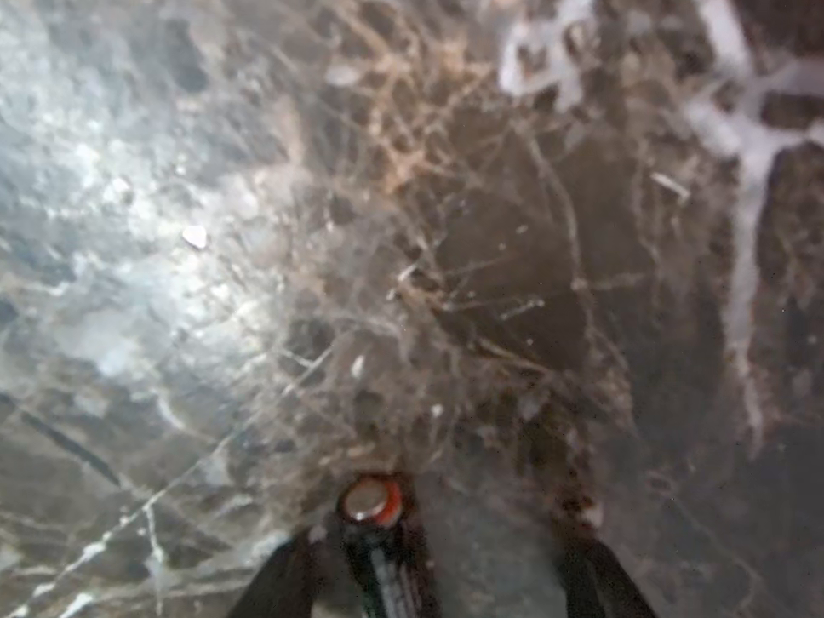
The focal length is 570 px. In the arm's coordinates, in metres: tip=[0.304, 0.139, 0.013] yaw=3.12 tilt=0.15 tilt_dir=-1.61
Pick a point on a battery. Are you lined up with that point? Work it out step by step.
Battery: at (383, 540)
Spot straight below the gripper: (429, 577)
Offset right in the picture: about -0.007 m
Offset up in the picture: about 0.010 m
Picture right, in the arm's axes = (cos(yaw), sin(yaw)) = (cos(3.12), sin(3.12)) = (-1.000, 0.022)
Picture up, in the arm's axes = (-sin(yaw), cos(yaw)) = (-0.022, -1.000)
Move = offset right * picture right + offset up * picture up = -0.007 * (-1.000, 0.022) + 0.010 * (-0.022, -1.000) = (0.007, -0.010) m
New position = tip + move = (0.304, 0.139) + (0.007, -0.010) = (0.311, 0.129) m
Length of the move = sqrt(0.007^2 + (-0.010)^2) = 0.012 m
Lined up (within 0.02 m)? 0.012 < 0.02, so yes
